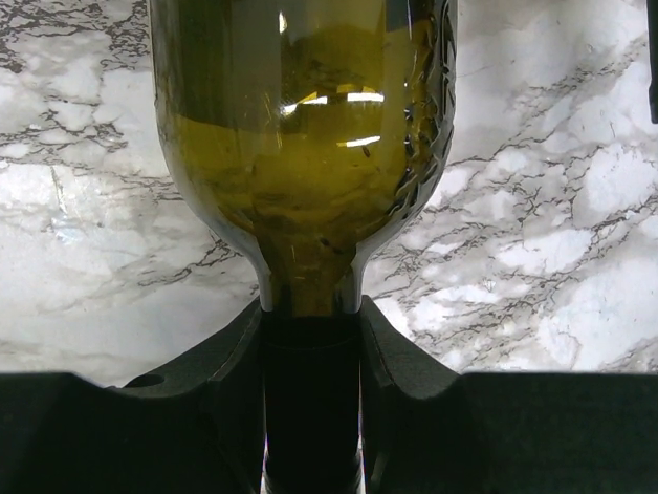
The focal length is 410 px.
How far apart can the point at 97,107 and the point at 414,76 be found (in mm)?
130

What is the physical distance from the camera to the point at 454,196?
0.22 metres

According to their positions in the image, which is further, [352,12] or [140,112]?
[140,112]

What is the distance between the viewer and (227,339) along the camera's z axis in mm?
100

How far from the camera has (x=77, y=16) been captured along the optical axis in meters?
0.15

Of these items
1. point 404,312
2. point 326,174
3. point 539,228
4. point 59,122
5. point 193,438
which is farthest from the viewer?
point 539,228

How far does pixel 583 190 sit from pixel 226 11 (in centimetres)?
24.9

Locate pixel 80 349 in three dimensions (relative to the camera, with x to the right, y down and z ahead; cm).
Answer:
(-10.0, 4.1, 16.4)

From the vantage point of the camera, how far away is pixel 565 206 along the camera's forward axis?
0.25 metres

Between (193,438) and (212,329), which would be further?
(212,329)

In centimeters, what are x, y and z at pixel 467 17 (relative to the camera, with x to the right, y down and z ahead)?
(7.3, -12.1, 21.5)

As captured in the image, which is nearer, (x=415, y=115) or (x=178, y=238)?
(x=415, y=115)

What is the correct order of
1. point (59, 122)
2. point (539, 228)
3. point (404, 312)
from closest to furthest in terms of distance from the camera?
point (59, 122), point (404, 312), point (539, 228)

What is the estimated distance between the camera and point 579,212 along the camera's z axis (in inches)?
9.99

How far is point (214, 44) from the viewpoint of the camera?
0.270ft

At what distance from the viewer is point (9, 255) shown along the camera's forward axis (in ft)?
0.51

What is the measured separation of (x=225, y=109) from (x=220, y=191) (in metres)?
0.02

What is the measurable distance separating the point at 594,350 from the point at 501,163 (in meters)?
0.15

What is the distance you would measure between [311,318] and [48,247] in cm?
11.7

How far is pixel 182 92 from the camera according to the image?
0.09m

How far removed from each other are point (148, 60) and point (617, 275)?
30.1 centimetres

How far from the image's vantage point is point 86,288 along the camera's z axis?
0.16m

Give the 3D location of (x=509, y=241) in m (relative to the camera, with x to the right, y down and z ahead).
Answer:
(0.105, -0.003, 0.236)
